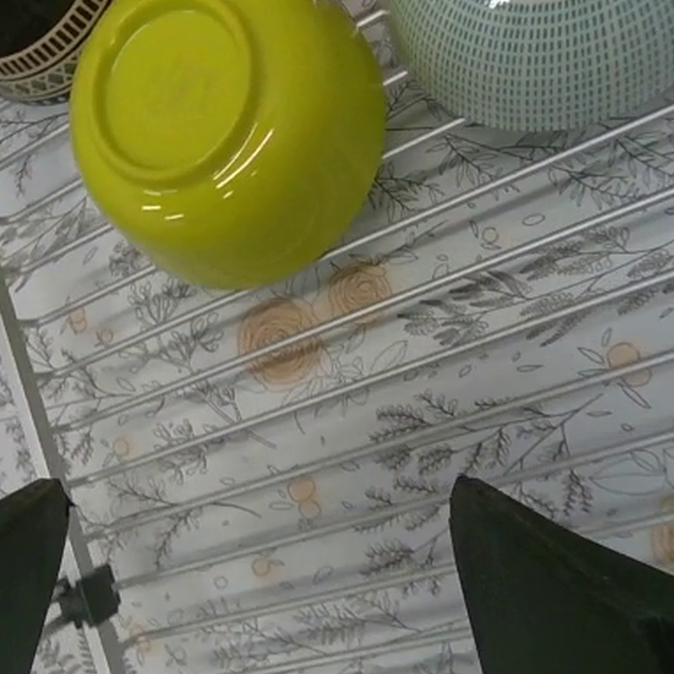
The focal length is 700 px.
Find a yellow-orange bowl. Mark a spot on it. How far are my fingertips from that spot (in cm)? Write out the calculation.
Where the fingertips would meet: at (257, 496), depth ≈ 14.9 cm
Yellow-orange bowl: at (230, 94), depth ≈ 20.2 cm
Ahead = object depth − fingertip depth = 20.2 − 14.9 = 5.3 cm
Right of the fingertips ≈ -0.8 cm
Down from the fingertips ≈ -11.0 cm
Total distance = √(ahead² + right² + down²) = √(5.3² + (-0.8)² + (-11.0)²) = 12.2 cm
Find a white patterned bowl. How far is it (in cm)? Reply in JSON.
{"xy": [519, 53], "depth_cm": 18.9}
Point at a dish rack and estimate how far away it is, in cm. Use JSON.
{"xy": [599, 297], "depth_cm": 23.1}
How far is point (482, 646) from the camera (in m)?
0.129
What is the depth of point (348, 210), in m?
0.232
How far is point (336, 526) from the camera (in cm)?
30.0
